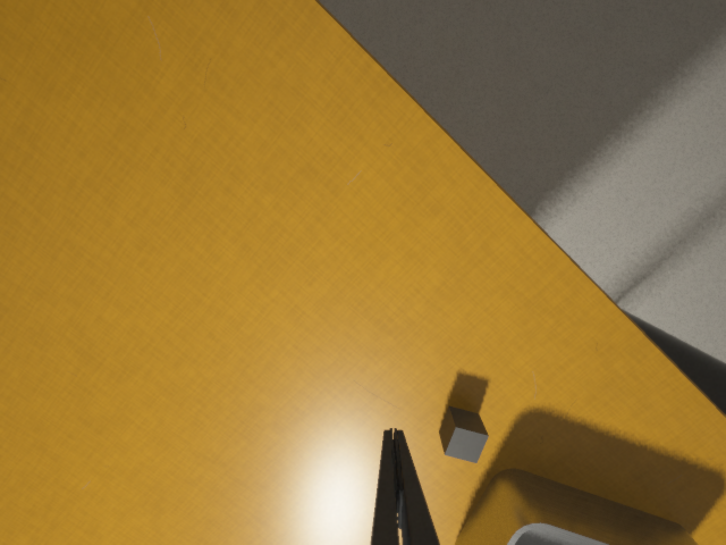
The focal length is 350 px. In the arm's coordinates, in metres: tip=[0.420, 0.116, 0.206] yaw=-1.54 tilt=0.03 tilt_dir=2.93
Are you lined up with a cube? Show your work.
Cube: pixel (463, 434)
Spot straight below the gripper: (384, 319)
Offset right in the picture ≈ 0.064 m
Offset up in the picture ≈ -0.087 m
Picture right, in the arm's axes = (cos(yaw), sin(yaw)) = (cos(-1.54), sin(-1.54)) = (0.031, -1.000)
Picture up, in the arm's axes = (-sin(yaw), cos(yaw)) = (1.000, 0.031)
Move = offset right × picture right + offset up × picture up = 0.064 × (0.031, -1.000) + (-0.087) × (1.000, 0.031) = (-0.085, -0.067) m
New position = tip + move = (0.420, 0.116) + (-0.085, -0.067) = (0.335, 0.049) m
Length of the move = √((-0.085)² + (-0.067)²) = 0.108 m
Lined up (within 0.02 m)? 0.108 ≥ 0.02, so no
